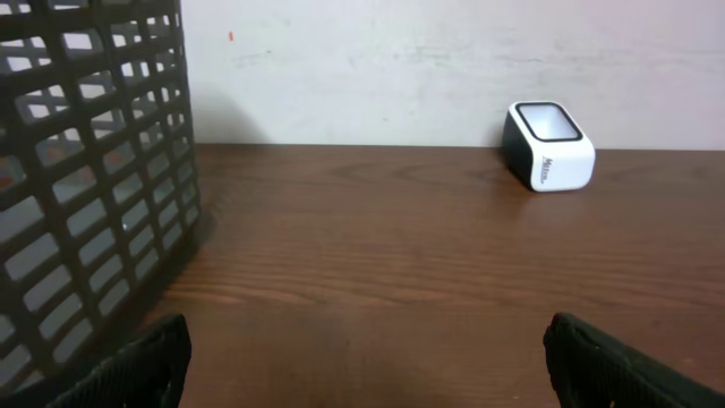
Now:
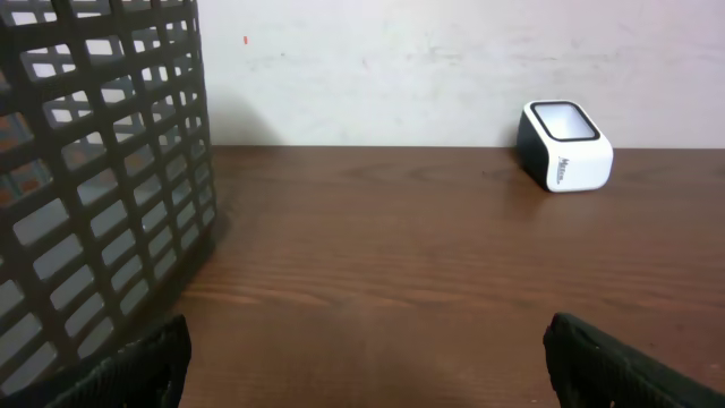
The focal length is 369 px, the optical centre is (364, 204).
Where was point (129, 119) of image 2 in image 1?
[109, 115]
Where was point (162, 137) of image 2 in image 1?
[143, 134]
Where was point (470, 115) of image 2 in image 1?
[456, 114]
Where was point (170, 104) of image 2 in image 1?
[152, 101]
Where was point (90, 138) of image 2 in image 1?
[67, 134]
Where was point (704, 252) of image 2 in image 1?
[680, 250]
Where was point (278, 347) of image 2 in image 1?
[262, 347]
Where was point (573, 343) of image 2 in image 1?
on the gripper
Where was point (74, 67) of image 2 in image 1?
[50, 61]
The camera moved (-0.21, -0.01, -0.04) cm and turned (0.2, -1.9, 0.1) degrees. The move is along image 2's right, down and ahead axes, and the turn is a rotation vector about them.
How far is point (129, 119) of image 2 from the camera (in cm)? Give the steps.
In image 1: (109, 115)
Lens distortion: small
Without the rotation = (109, 115) rotated by (-0.2, 1.9, -0.1) degrees = (127, 119)
Shift in x = 127 - 129 = -2 px, too small to triangulate
Depth ≈ 23.7 cm
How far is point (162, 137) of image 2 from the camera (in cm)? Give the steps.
In image 1: (143, 134)
Lens distortion: small
Without the rotation = (143, 134) rotated by (-0.2, 1.9, -0.1) degrees = (159, 137)
Shift in x = 159 - 162 = -3 px, too small to triangulate
Depth ≈ 28.4 cm
